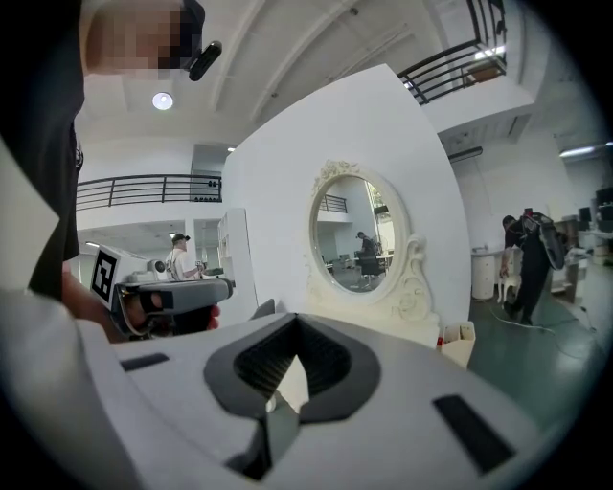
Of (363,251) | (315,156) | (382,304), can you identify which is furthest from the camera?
(315,156)

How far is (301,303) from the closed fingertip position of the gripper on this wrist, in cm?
102.6

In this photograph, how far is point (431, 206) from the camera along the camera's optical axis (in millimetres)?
397

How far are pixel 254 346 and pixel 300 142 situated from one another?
1.152 m

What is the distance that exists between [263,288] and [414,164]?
1.665 metres

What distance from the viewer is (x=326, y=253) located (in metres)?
0.835

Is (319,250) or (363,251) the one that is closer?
(363,251)

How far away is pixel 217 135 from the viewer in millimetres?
3865

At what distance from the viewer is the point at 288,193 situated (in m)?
1.065

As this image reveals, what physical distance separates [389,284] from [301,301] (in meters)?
0.706

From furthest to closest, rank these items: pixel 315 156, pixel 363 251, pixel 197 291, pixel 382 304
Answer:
1. pixel 315 156
2. pixel 363 251
3. pixel 382 304
4. pixel 197 291

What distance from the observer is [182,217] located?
2.944 m

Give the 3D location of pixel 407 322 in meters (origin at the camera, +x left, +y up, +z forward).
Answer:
(-0.409, -0.303, 0.443)

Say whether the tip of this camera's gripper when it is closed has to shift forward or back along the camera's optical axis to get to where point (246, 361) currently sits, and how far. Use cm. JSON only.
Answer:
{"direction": "back", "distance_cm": 5.1}

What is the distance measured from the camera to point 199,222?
3.220 m

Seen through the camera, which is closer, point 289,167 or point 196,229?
point 289,167

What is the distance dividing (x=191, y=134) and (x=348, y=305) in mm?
6224

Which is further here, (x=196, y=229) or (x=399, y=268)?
(x=196, y=229)

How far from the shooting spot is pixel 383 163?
505 millimetres

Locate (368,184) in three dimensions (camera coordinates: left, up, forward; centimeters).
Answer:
(-28.6, 25.7, 55.9)

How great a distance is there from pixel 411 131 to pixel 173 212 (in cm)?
432.8

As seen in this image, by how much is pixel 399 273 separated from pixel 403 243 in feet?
0.361

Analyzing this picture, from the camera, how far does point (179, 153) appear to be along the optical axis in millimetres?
3346

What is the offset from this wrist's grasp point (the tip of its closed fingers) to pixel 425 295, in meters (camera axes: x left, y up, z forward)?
(-0.436, -0.123, 0.286)

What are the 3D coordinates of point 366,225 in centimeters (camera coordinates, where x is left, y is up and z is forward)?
(-29.8, 8.7, 62.6)

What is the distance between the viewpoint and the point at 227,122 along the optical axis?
12.855 feet

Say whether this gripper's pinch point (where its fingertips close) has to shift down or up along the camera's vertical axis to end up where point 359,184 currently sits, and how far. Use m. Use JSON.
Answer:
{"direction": "up", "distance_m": 0.328}
